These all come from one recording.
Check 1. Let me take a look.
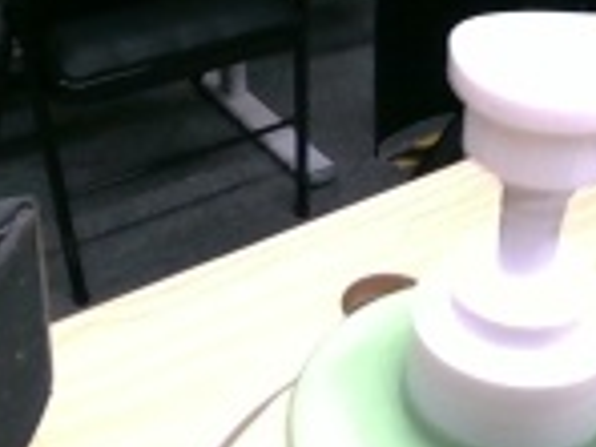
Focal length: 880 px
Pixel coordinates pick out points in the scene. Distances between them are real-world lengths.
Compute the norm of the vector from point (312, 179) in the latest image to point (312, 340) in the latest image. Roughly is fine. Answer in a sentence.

Between point (312, 179) in the latest image and point (312, 340) in the latest image, the distance is 4 ft.

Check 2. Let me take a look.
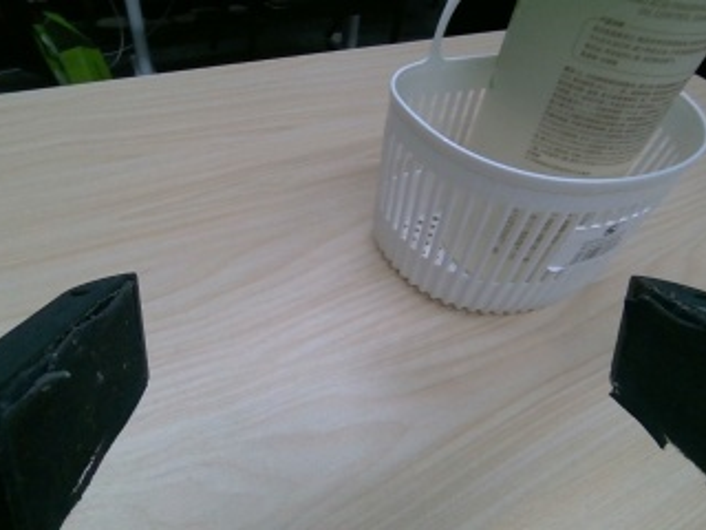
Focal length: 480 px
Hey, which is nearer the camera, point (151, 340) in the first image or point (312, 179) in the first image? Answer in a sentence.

Depth-wise, of point (151, 340) in the first image and point (312, 179) in the first image, the nearer is point (151, 340) in the first image.

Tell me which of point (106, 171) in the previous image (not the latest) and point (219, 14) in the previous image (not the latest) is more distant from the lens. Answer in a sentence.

Looking at point (106, 171) in the previous image (not the latest) and point (219, 14) in the previous image (not the latest), the one further back is point (106, 171) in the previous image (not the latest).

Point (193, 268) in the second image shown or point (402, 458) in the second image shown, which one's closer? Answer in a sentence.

Looking at point (402, 458) in the second image shown and point (193, 268) in the second image shown, what sits nearer the lens is point (402, 458) in the second image shown.

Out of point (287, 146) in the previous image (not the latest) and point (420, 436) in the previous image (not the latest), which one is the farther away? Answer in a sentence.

Comparing how far point (287, 146) in the previous image (not the latest) and point (420, 436) in the previous image (not the latest) are from the camera, the farther is point (287, 146) in the previous image (not the latest).

